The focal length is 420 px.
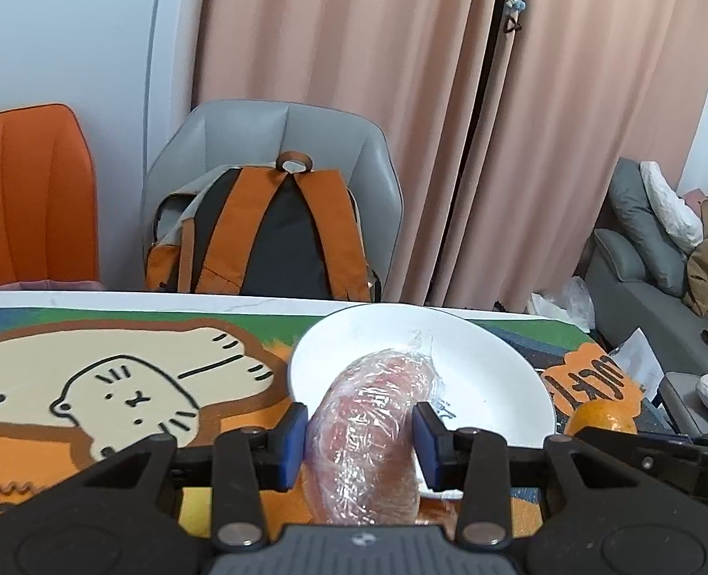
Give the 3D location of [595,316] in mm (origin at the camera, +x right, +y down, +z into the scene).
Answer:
(1139, 121, 1732)

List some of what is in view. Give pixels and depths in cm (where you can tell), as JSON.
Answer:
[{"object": "orange-strapped backpack", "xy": [266, 235], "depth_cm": 62.2}, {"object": "grey sofa", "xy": [641, 270], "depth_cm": 162.0}, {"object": "orange chair", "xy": [8, 197]}, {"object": "grey chair", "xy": [283, 135], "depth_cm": 75.2}]

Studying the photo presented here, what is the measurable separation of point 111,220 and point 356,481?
3.187ft

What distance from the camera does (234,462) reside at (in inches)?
3.30

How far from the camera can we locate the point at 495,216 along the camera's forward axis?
5.268ft

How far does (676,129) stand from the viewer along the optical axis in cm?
162.3

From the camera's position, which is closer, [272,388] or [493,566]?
[493,566]

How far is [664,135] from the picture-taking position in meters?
1.629

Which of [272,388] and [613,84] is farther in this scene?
[613,84]

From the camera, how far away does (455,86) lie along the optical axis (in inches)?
51.86

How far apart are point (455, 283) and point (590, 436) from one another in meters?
1.637

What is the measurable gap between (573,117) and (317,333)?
5.383 ft

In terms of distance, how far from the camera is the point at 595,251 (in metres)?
1.802

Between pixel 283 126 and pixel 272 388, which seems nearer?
pixel 272 388

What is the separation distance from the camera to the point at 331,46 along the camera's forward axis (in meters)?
1.194

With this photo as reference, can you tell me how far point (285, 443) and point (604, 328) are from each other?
195.2 centimetres

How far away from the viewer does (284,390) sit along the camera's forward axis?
31.6cm

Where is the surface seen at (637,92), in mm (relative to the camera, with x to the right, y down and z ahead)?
(1296, -929, 1442)
